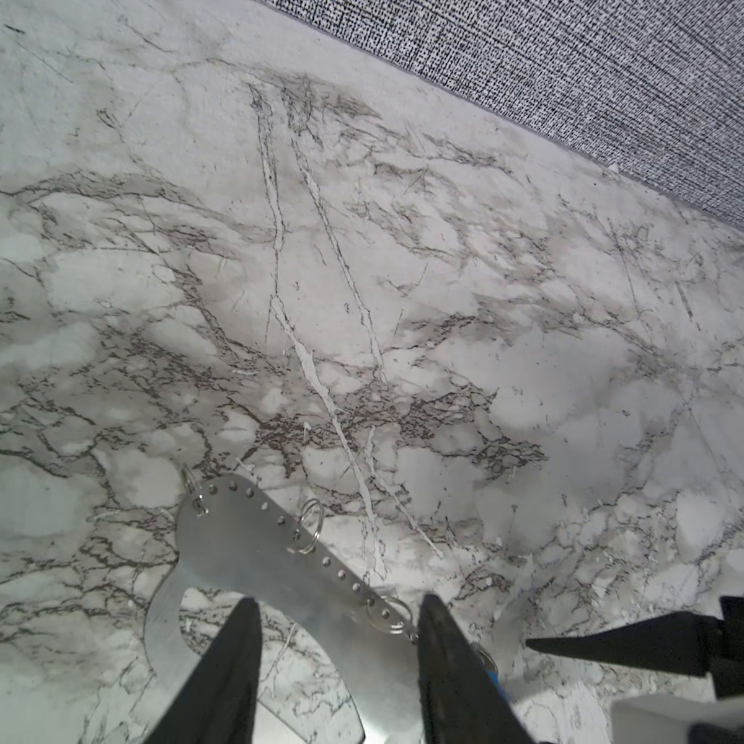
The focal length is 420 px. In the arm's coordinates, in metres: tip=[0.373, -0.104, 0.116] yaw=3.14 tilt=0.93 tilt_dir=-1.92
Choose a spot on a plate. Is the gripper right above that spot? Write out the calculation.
Plate: pixel (240, 553)
Going straight down, the gripper lands at: (231, 593)
Error right in the picture ≈ 0.003 m
Error up in the picture ≈ 0.015 m
Picture right, in the arm's axes = (cos(yaw), sin(yaw)) = (cos(3.14), sin(3.14)) = (-1.000, 0.002)
Picture up, in the arm's axes = (-sin(yaw), cos(yaw)) = (-0.002, -1.000)
Move = error right × picture right + error up × picture up = 0.003 × (-1.000, 0.002) + 0.015 × (-0.002, -1.000) = (-0.003, -0.015) m
Target = tip + move = (0.373, -0.104) + (-0.003, -0.015) = (0.370, -0.119) m
Length of the move = √((-0.003)² + (-0.015)²) = 0.015 m
Lined up (within 0.02 m)? 0.015 < 0.02, so yes
